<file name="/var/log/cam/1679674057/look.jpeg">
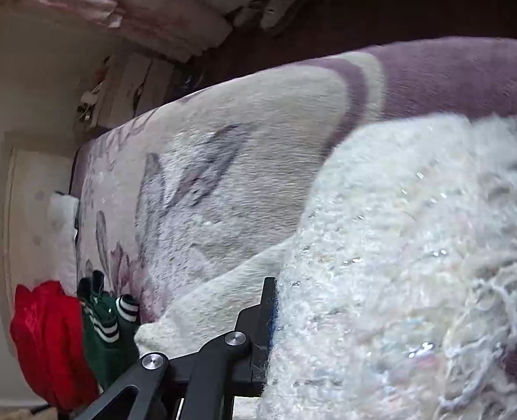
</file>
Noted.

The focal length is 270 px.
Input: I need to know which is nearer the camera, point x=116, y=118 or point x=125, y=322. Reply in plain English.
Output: Going with point x=125, y=322.
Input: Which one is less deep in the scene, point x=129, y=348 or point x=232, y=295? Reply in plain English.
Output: Point x=232, y=295 is in front.
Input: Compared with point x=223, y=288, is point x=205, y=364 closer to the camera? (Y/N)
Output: Y
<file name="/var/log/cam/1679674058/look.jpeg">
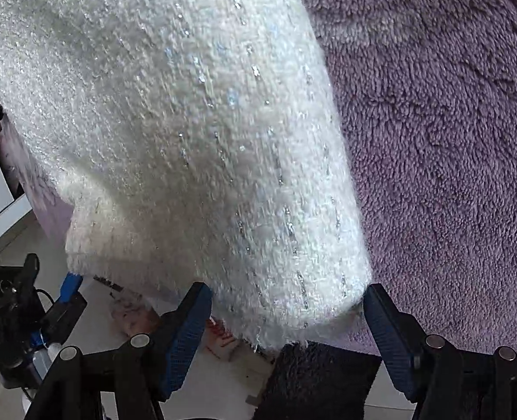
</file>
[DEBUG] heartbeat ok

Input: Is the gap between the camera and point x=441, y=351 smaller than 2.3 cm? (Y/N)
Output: N
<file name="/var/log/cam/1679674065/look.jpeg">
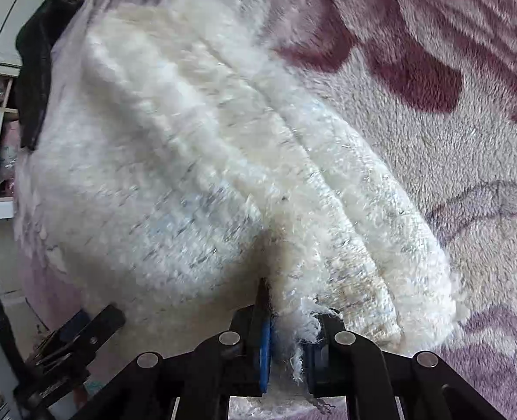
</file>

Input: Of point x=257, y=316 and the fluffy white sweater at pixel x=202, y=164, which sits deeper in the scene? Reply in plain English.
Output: The fluffy white sweater at pixel x=202, y=164 sits farther back.
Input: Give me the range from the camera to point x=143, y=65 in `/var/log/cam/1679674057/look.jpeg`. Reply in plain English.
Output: The camera is 118.9 cm from point x=143, y=65 in `/var/log/cam/1679674057/look.jpeg`.
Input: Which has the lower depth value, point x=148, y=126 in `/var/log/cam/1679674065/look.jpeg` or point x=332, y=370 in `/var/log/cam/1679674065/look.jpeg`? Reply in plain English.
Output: Going with point x=332, y=370 in `/var/log/cam/1679674065/look.jpeg`.
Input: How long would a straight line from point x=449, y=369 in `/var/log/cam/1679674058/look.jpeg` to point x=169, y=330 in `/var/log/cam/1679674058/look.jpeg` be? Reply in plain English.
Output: 8.8 cm or so.
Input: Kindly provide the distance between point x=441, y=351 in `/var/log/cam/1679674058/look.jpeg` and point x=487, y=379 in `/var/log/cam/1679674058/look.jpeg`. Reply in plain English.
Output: Close to 1.9 cm.
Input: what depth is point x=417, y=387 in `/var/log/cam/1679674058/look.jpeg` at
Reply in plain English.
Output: It's roughly 5.5 cm from the lens.
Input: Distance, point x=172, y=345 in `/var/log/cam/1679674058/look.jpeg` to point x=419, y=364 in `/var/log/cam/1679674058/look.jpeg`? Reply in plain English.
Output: The distance is about 7.6 cm.
